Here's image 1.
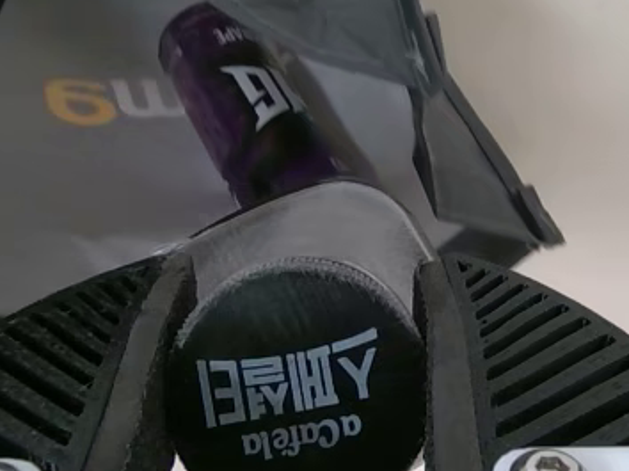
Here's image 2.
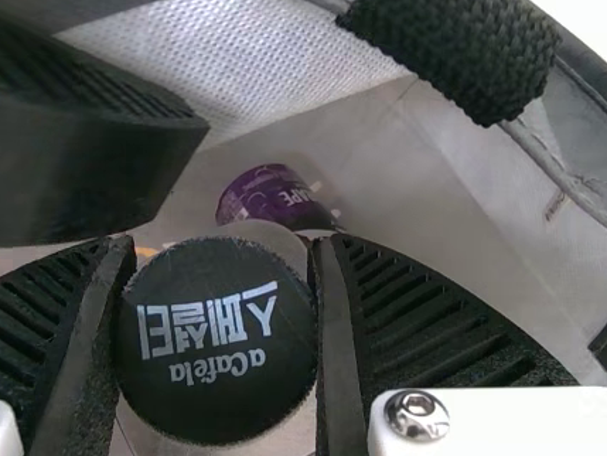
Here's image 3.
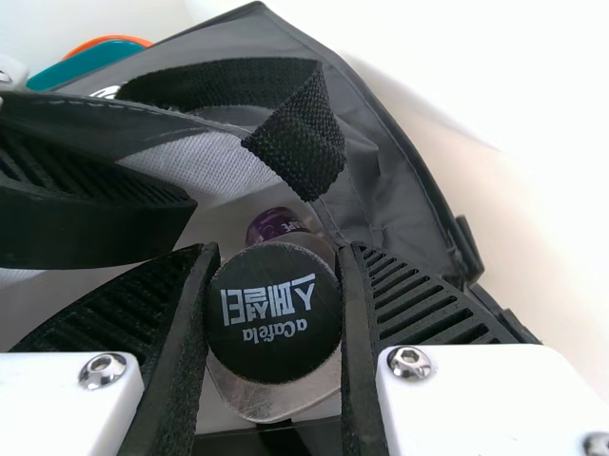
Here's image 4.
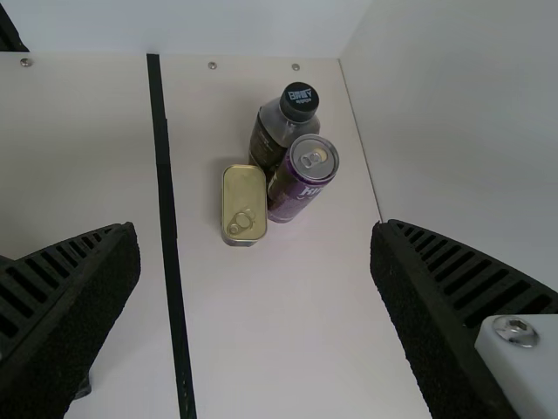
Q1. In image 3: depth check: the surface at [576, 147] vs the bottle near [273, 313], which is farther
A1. surface at [576, 147]

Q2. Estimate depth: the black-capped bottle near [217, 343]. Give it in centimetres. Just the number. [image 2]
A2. 9.7

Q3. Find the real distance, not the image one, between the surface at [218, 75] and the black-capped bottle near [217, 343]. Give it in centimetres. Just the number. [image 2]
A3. 5.1

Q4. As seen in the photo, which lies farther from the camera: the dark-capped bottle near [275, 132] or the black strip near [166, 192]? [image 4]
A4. black strip

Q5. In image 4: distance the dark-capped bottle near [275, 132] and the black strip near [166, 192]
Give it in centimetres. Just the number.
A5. 17.6

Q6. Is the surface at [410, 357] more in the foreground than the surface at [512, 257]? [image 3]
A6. yep

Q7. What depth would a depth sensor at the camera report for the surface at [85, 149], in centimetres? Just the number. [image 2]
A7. 7.6

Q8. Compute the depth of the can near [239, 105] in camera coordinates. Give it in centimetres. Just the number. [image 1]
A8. 34.2

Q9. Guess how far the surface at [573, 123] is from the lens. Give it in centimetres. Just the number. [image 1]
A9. 39.5

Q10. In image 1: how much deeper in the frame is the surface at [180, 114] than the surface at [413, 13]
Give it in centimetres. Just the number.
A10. 21.5

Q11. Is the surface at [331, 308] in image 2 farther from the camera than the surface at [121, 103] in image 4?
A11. nope

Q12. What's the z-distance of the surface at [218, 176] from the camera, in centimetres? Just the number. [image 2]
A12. 31.8

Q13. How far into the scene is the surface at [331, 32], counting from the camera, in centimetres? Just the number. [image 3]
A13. 46.5

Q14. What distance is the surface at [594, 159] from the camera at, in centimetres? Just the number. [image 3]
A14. 32.8

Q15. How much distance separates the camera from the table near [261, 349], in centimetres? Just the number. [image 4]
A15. 42.7

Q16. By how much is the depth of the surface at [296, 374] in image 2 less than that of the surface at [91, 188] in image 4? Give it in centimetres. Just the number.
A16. 34.0

